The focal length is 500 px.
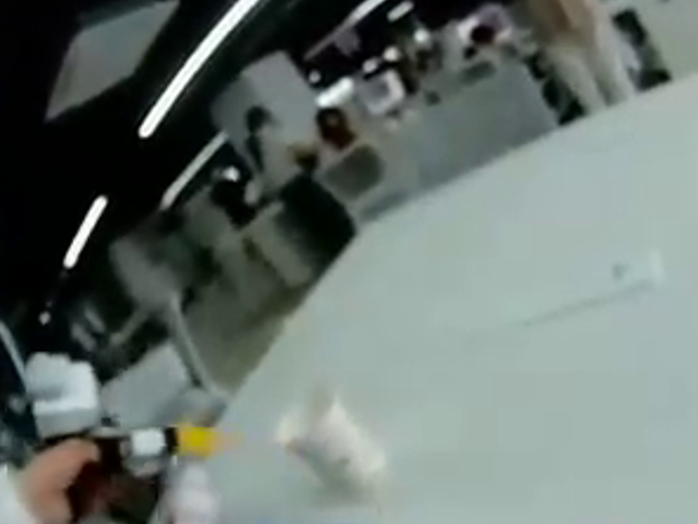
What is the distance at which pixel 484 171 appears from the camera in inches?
39.17

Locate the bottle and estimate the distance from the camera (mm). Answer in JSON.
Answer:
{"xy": [192, 520], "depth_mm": 409}

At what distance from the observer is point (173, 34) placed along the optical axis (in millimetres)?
3990

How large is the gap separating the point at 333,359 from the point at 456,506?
39.4cm

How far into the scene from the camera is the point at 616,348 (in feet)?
1.110

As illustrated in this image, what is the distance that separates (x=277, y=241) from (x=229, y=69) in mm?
1944

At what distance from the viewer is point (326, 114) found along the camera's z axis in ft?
9.093

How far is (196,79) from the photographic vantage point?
480.4 cm

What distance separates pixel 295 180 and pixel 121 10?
185.9 cm

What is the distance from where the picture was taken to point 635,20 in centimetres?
237.2

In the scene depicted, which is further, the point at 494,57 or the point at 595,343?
the point at 494,57

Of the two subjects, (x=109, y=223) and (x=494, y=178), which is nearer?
(x=494, y=178)

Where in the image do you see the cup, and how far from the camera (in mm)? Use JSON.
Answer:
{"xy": [333, 440], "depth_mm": 398}

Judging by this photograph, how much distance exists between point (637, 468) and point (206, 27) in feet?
16.057

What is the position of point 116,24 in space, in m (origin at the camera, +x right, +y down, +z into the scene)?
(-1.615, -1.592, 2.825)

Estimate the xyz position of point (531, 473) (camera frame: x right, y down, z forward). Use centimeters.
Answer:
(12.0, 14.2, 29.8)

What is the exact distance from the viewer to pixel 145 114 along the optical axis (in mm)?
4759

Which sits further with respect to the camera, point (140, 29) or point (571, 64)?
point (140, 29)

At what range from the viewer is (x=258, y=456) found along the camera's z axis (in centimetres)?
61.5
